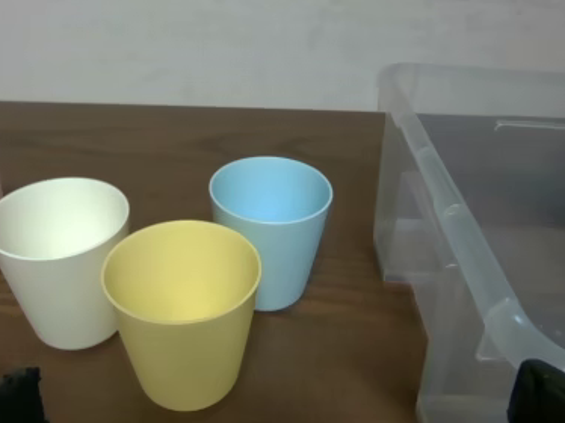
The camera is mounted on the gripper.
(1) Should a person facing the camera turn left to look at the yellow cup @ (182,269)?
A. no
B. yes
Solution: A
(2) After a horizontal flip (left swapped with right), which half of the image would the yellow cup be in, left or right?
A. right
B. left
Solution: A
